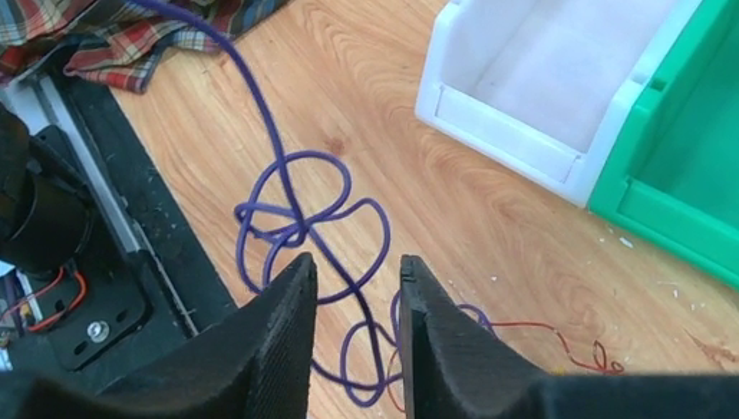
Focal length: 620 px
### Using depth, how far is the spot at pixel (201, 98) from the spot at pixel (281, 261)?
0.158 m

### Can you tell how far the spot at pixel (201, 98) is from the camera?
0.482 m

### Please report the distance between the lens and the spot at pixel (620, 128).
0.306 m

